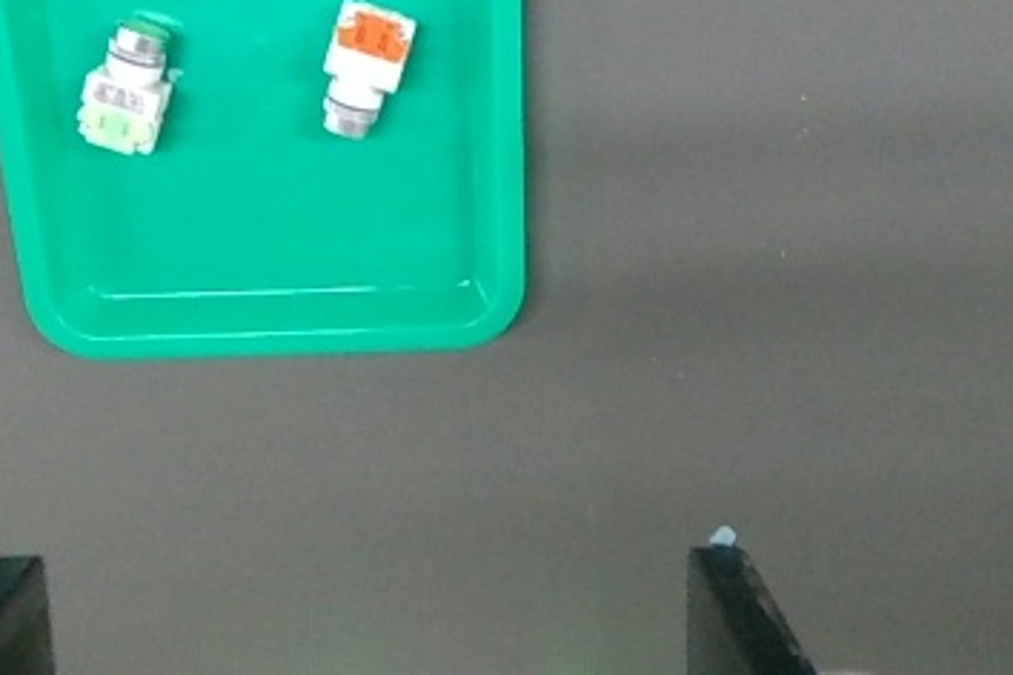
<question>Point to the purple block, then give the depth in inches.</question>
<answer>Purple block not visible.</answer>
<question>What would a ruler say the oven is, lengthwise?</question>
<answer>Not in this picture.</answer>
